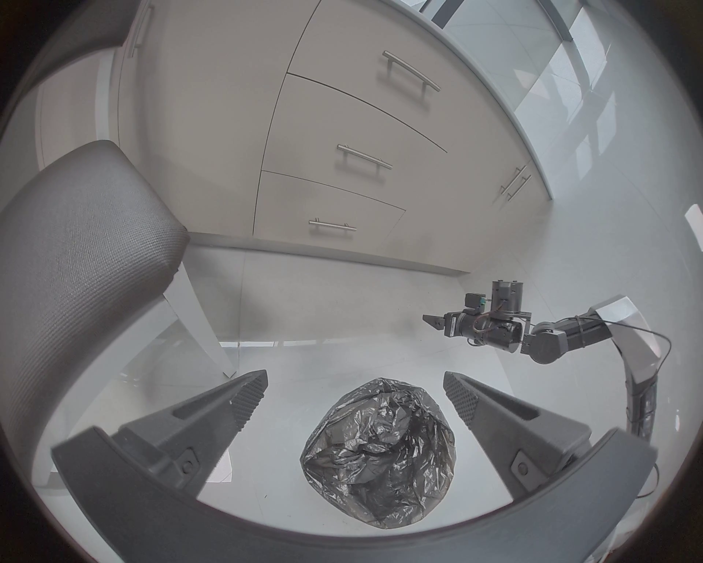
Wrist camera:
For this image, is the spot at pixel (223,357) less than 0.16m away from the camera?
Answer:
no
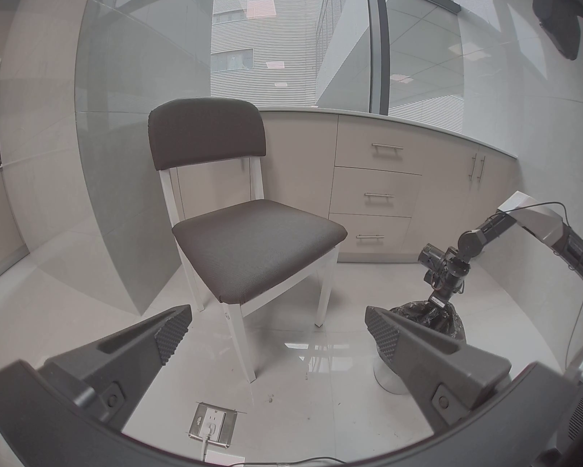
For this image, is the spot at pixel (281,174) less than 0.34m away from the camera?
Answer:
no
